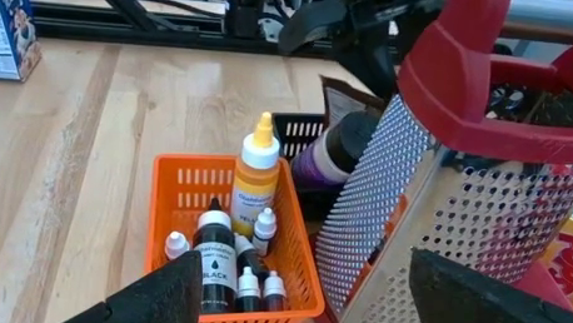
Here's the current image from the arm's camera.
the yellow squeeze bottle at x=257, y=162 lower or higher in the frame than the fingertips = Higher.
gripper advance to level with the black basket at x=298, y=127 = 32 centimetres.
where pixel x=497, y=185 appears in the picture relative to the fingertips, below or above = Above.
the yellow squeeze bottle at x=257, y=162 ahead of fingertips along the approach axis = 19 centimetres.
